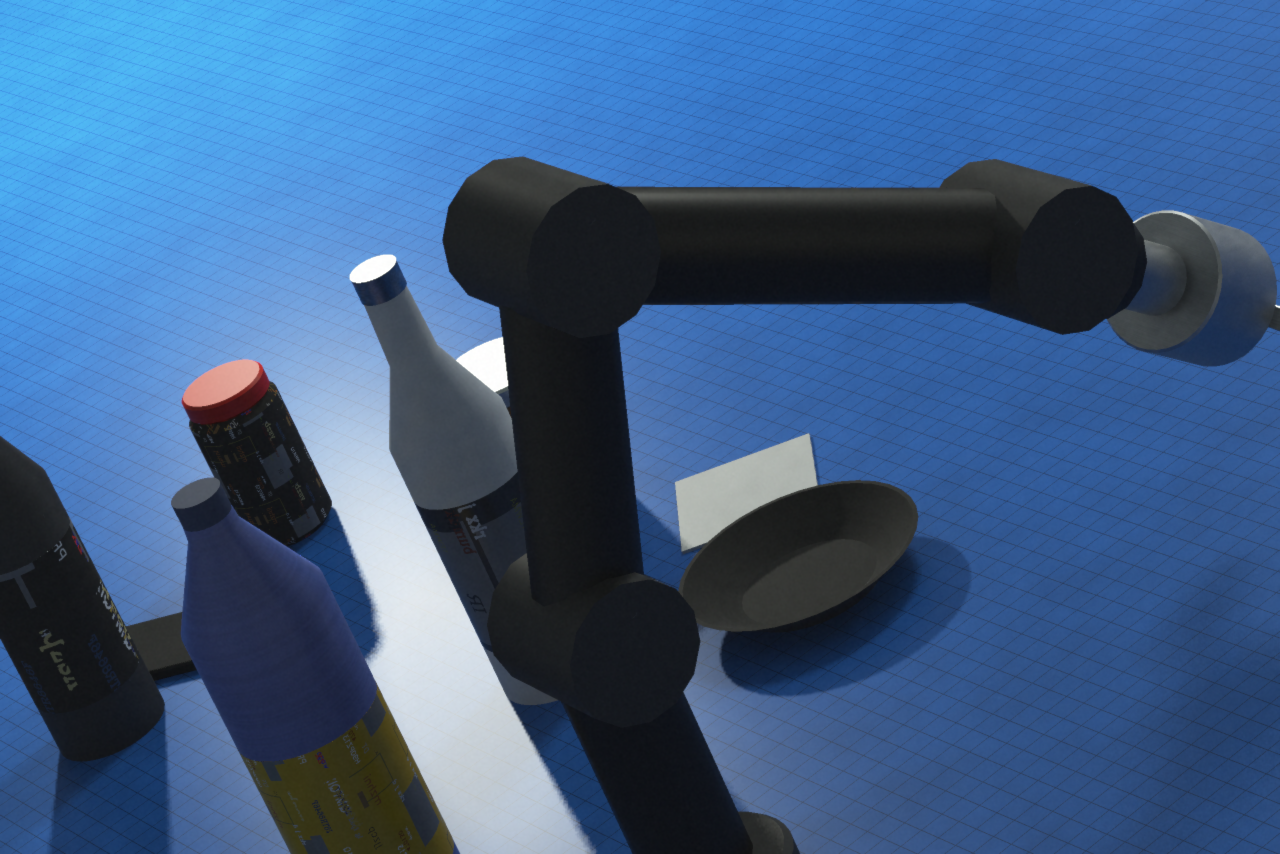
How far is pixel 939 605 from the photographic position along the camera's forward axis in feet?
9.32

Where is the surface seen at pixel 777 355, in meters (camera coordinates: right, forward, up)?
(0.094, 3.205, 0.049)

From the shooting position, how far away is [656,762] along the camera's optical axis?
2560 millimetres

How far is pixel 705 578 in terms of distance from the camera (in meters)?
2.94

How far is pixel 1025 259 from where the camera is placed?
251.6 cm

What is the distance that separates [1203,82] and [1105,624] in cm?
67.9

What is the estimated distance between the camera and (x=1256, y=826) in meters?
2.52

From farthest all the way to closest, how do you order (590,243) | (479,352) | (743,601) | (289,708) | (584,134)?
1. (584,134)
2. (479,352)
3. (743,601)
4. (289,708)
5. (590,243)

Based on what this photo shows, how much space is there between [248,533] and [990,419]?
591mm

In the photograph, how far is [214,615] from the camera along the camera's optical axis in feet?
8.61

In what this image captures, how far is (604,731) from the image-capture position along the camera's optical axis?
2552 millimetres

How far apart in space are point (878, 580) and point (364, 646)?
38.9 cm

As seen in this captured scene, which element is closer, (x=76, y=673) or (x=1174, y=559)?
(x=1174, y=559)

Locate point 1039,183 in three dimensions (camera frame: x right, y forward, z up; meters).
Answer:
(0.216, 2.538, 0.132)

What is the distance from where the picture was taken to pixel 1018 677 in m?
2.74

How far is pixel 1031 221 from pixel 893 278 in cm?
8.0

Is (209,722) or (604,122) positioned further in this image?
(604,122)
